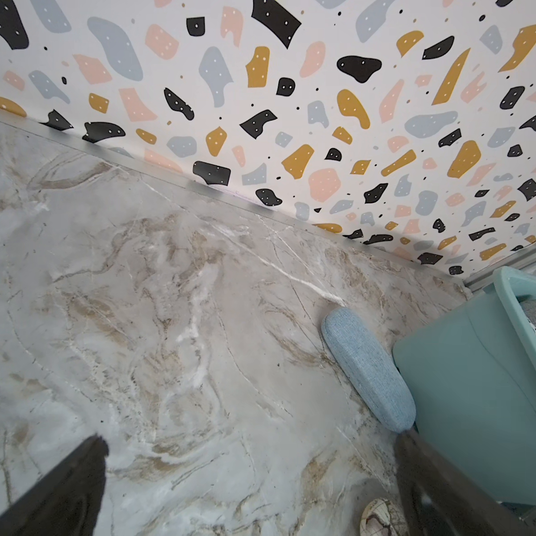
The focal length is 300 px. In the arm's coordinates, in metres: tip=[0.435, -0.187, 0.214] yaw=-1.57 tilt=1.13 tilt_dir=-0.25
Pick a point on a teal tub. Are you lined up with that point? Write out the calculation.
Teal tub: at (499, 417)
Where the gripper would land if lowered vertically: (134, 480)
Gap right in the image ≈ 0.326 m
Gap up in the image ≈ 0.050 m
Image right, in the arm's axes = (cos(yaw), sin(yaw)) = (cos(-1.57), sin(-1.57)) = (0.001, -1.000)
Image up, in the arm's axes = (-sin(yaw), cos(yaw)) = (1.000, 0.001)
Move = gap right × image right + gap up × image up = 0.326 × (0.001, -1.000) + 0.050 × (1.000, 0.001) = (0.050, -0.326) m
New position = tip + move = (0.435, -0.187) + (0.050, -0.326) = (0.485, -0.513) m
Length of the move = √(0.050² + (-0.326)²) = 0.330 m
Lined up (within 0.02 m)? 0.330 ≥ 0.02, so no
